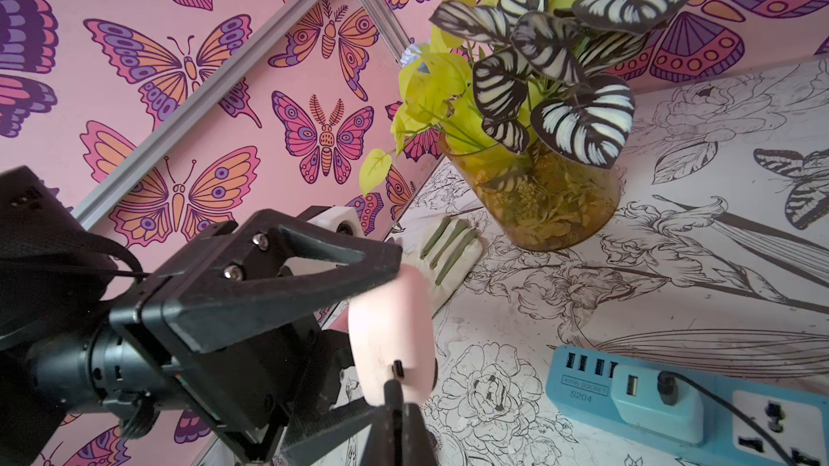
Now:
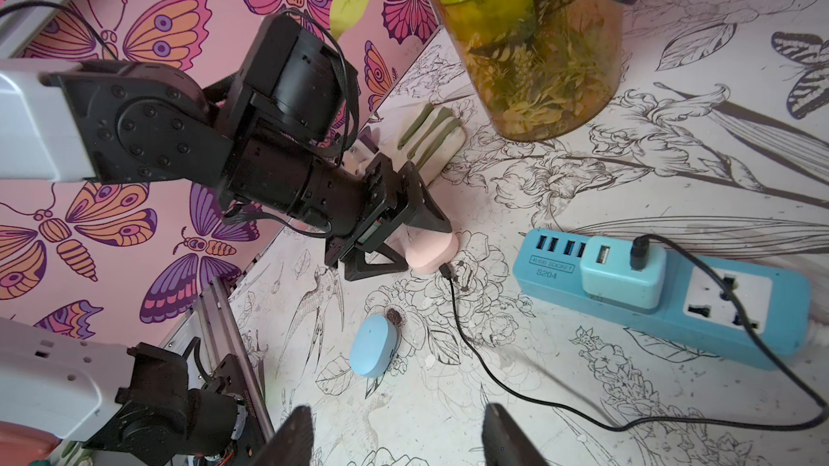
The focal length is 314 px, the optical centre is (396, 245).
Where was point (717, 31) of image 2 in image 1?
[701, 149]
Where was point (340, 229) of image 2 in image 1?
hidden
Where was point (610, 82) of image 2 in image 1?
[611, 195]
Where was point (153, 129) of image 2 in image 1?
moved
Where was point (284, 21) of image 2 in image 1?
moved
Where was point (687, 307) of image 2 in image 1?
[737, 439]
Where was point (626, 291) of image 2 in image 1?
[664, 424]
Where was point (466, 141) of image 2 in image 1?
[484, 251]
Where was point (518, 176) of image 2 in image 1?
[538, 285]
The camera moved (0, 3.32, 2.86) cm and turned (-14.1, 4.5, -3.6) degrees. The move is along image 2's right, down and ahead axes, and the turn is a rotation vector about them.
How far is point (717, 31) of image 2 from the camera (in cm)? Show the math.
In image 1: (701, 149)
Lens distortion: small, but non-square pixels can throw off triangulation
Depth by eye ≈ 30.5 cm
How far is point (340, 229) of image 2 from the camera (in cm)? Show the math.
In image 1: hidden, so can't triangulate
Depth by eye ≈ 27.6 cm
